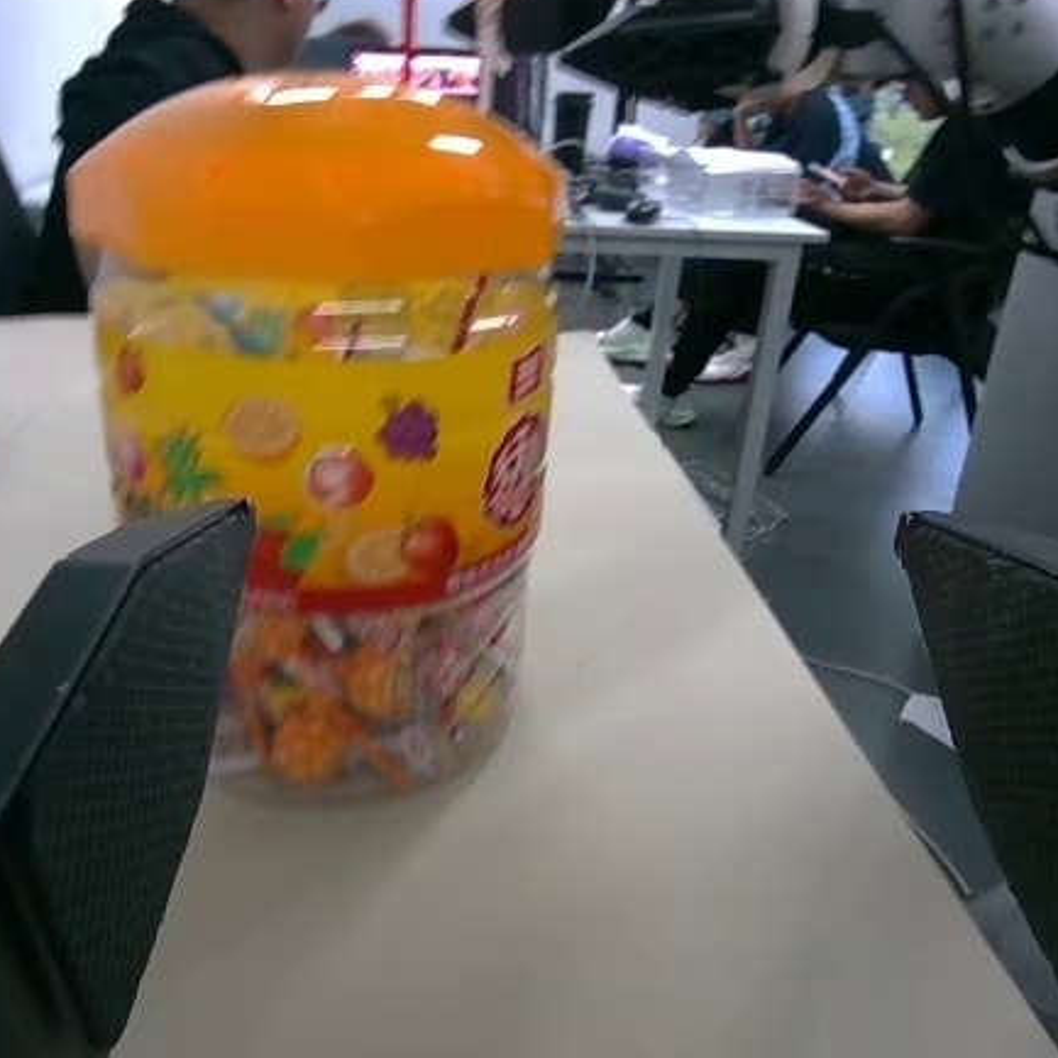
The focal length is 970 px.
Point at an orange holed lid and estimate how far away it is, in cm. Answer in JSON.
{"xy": [291, 177], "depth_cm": 22.7}
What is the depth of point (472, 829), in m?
0.295
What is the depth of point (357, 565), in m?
0.256
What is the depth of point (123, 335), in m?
0.252
